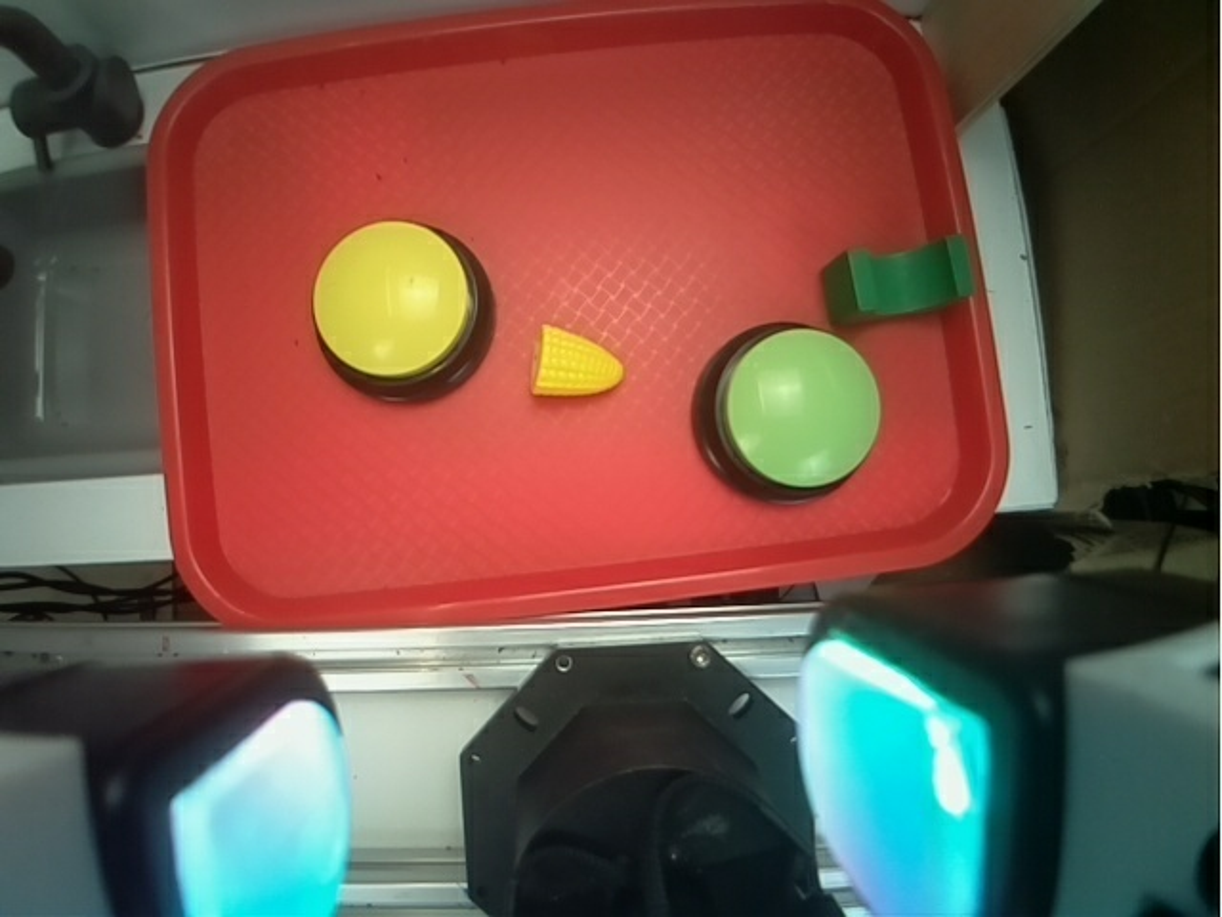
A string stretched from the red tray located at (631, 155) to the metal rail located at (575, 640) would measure 235 mm.
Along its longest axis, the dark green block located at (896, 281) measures 67 mm.
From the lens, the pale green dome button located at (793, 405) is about 273 mm away.
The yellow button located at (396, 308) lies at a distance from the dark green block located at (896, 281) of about 229 mm.
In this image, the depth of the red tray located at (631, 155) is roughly 308 mm.
